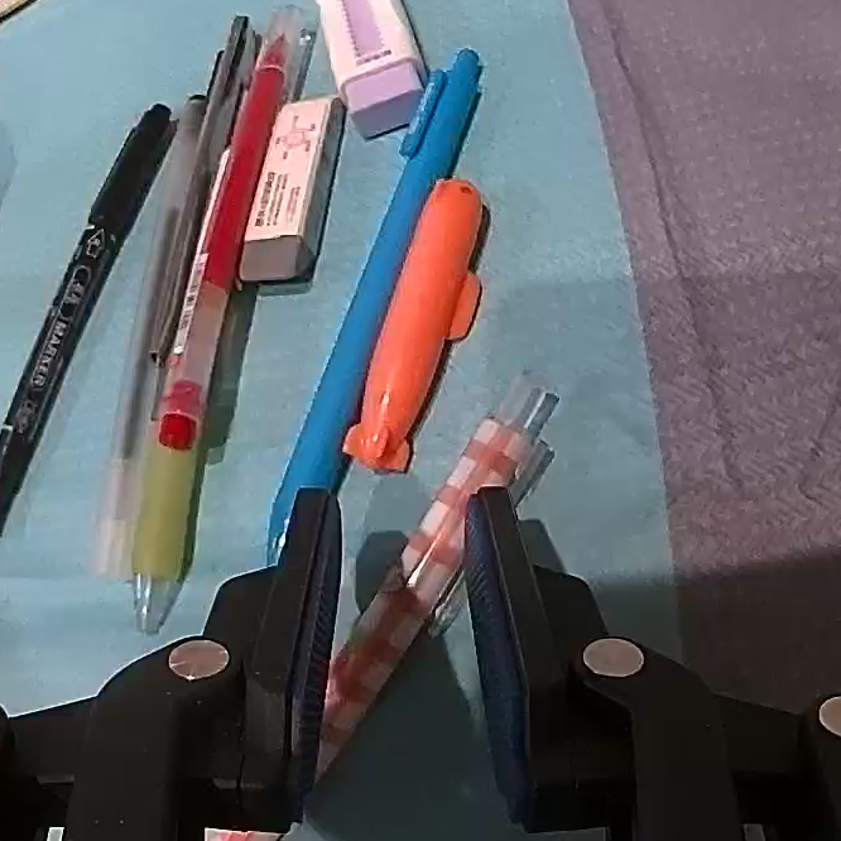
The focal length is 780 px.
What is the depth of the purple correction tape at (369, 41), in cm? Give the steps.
True size ≈ 2.4 cm
Edge pixels: (327, 56), (411, 28)
Apparent size = √((411 - 327)² + (56 - 28)²) = 89 px
Depth = focal length × true size / apparent size = 780 × 2.4 / 89 = 21.0 cm
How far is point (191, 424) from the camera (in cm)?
16.0
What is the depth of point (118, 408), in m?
0.183
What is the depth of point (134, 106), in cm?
24.8
